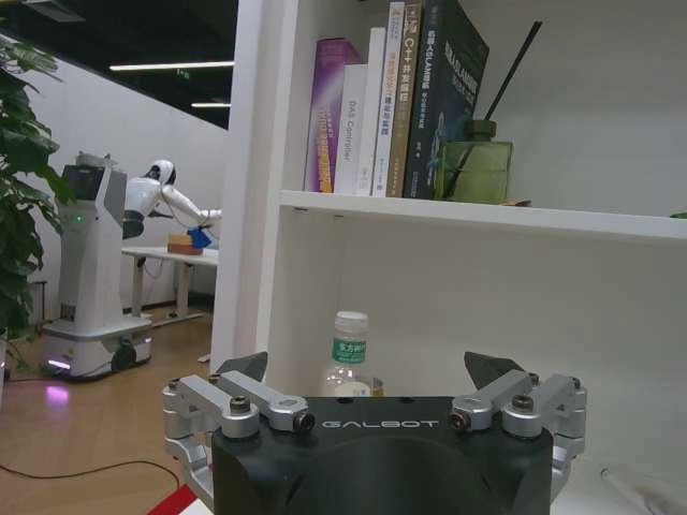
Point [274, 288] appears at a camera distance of 20.1 inches.
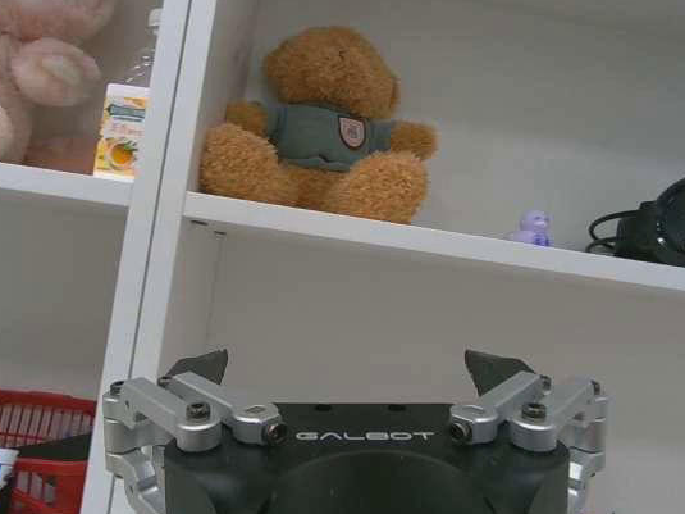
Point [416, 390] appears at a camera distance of 23.9 inches.
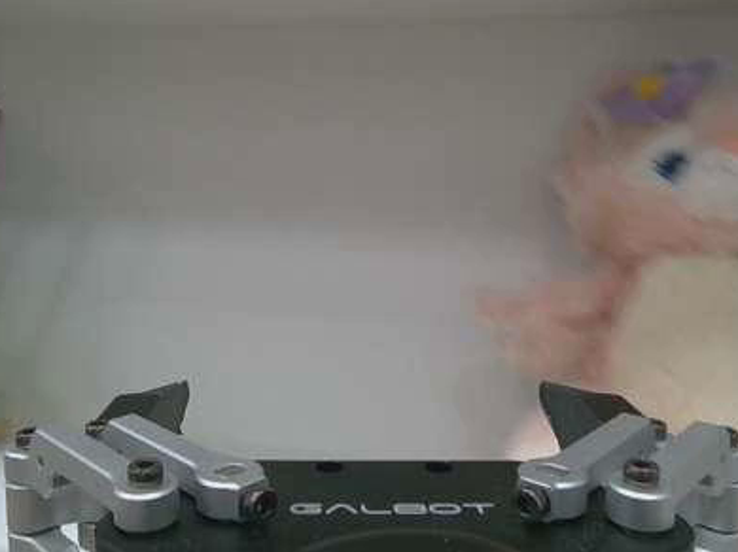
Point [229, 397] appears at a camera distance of 22.4 inches.
